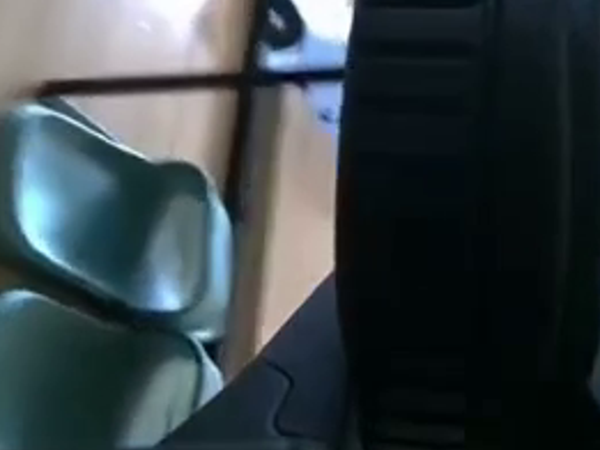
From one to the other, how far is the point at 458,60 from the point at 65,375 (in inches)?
14.69

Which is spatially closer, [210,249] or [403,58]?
[403,58]

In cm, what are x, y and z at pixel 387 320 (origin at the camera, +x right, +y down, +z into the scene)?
(0.9, 0.9, 7.2)

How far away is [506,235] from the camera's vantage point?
0.226 ft

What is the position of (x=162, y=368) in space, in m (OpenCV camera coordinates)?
(-0.084, 0.089, 0.481)

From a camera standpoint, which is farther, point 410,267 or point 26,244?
point 26,244

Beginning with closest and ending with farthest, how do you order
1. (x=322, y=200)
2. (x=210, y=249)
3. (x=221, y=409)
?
(x=221, y=409), (x=322, y=200), (x=210, y=249)

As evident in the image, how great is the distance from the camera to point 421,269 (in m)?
0.071

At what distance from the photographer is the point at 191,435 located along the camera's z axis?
63mm

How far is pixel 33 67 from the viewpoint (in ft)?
1.380

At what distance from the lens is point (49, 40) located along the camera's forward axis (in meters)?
0.433

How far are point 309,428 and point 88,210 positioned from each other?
15.44 inches

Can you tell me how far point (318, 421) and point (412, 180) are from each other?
0.024 metres

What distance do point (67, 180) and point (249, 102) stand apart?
29.6cm

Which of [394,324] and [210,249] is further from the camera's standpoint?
[210,249]

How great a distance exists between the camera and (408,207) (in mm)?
72

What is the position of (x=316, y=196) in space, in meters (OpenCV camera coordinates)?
(0.010, -0.016, 0.417)

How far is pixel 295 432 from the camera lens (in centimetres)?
6.3

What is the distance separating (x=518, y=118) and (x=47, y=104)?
399 mm

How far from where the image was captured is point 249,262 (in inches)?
13.45

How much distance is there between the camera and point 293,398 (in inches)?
2.70

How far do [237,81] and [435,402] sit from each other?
12.64 inches

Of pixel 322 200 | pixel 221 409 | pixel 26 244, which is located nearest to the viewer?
pixel 221 409
